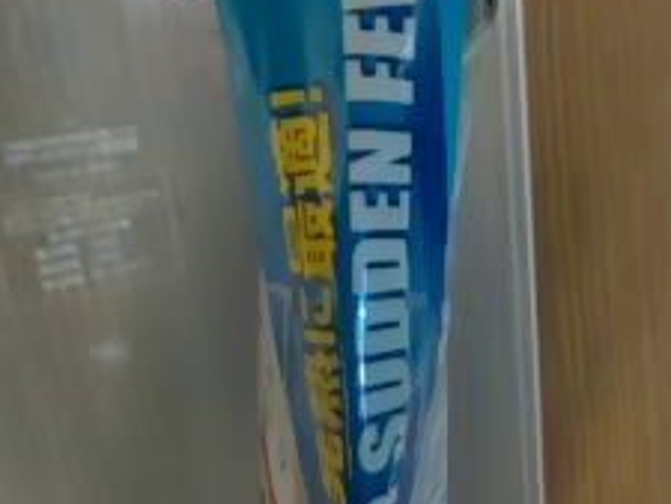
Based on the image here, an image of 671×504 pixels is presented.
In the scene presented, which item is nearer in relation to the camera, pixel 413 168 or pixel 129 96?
pixel 413 168

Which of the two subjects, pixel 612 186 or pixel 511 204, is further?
pixel 612 186

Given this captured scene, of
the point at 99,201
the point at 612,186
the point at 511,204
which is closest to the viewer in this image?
the point at 99,201

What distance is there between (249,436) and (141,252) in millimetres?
67

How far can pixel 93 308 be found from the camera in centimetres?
26.3

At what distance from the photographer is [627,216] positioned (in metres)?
0.376

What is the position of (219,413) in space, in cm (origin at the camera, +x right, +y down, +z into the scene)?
(-3.4, 4.8, 28.7)

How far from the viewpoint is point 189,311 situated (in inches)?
10.95

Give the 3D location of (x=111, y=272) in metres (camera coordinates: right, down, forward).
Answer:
(-0.060, 0.006, 0.265)

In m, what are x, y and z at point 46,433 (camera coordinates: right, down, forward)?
(-0.078, 0.049, 0.260)

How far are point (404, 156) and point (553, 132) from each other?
27.9 centimetres

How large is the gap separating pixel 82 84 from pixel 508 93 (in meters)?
0.147

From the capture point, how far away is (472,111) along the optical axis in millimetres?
326

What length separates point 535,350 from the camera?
358 mm

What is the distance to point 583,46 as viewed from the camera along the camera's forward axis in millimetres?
350

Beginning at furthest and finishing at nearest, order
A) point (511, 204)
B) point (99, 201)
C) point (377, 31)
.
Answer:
point (511, 204)
point (99, 201)
point (377, 31)

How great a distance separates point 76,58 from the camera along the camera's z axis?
25.3 centimetres

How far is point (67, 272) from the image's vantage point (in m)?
0.258

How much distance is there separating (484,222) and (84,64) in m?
0.146

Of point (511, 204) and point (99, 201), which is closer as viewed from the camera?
point (99, 201)

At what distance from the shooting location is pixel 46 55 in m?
0.250

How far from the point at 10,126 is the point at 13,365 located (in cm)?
6.1

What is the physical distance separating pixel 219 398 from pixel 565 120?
0.528 ft
